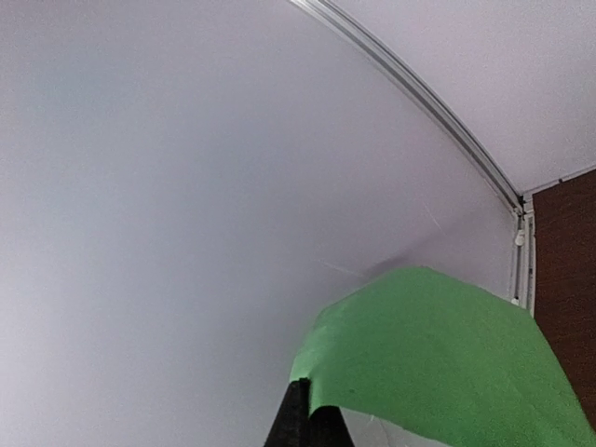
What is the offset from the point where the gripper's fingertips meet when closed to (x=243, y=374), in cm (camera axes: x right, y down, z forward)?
(-5.4, 6.6, 14.6)

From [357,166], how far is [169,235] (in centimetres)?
22.8

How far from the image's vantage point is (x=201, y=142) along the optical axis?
27.2 cm

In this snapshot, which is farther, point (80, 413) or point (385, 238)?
point (385, 238)

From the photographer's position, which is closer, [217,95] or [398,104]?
[217,95]

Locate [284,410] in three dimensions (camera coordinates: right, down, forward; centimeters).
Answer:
(-0.6, 4.6, 7.3)

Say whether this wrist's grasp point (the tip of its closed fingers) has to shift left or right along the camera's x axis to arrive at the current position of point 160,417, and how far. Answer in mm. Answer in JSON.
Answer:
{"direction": "left", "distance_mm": 115}

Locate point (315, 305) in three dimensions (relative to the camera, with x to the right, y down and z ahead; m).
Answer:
(0.008, 0.069, 0.289)

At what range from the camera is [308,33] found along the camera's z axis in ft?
1.28

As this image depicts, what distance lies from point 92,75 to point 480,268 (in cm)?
57.4

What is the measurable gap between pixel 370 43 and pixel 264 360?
0.47 metres

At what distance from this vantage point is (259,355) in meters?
0.25

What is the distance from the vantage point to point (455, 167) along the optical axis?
48.5 cm

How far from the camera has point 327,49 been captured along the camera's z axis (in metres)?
0.40

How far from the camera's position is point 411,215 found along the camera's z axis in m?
0.39

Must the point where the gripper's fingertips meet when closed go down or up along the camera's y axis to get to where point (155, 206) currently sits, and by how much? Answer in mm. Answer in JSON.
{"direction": "up", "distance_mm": 74}

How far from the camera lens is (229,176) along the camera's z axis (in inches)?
10.97

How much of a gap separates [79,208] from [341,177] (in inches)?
10.45

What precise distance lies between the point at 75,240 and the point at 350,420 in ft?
0.98

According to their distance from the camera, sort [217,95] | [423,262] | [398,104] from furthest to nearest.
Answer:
[398,104] > [423,262] > [217,95]

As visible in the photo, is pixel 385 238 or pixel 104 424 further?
pixel 385 238

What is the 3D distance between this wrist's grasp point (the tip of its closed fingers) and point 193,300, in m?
0.17

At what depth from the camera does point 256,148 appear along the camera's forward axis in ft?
0.98

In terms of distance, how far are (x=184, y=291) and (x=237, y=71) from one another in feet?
0.79

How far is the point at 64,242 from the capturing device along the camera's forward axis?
0.634 ft

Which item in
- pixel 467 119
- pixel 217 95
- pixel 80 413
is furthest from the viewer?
pixel 467 119

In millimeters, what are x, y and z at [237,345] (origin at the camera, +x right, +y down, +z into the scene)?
(-57, 93, 244)
